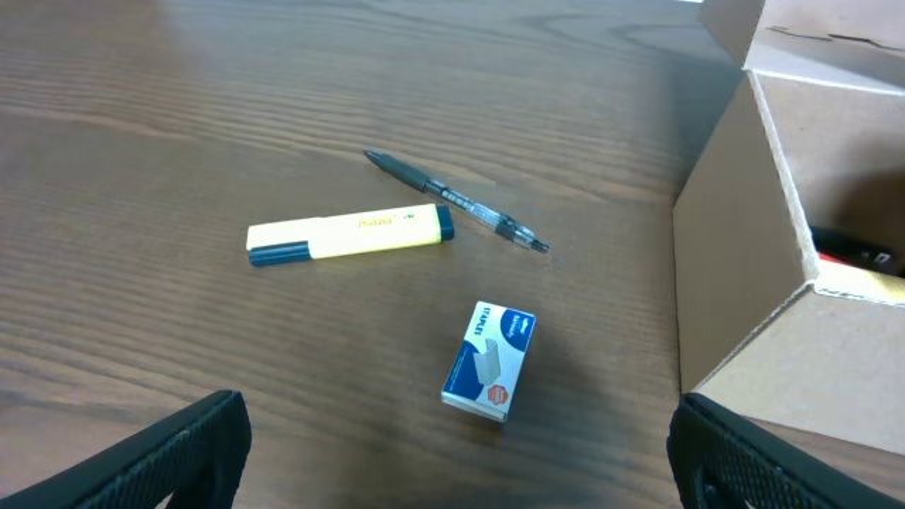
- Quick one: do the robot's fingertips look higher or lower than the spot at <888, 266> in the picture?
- Lower
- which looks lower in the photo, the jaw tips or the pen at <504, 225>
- The jaw tips
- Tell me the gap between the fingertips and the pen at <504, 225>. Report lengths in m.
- 0.194 meters
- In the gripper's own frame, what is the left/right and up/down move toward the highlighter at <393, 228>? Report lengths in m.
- Left 0.036 meters, then down 0.031 meters
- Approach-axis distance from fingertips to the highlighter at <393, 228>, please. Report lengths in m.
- 0.175 meters
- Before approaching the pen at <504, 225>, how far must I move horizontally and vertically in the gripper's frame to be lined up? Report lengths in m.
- Right 0.030 meters, then down 0.035 meters
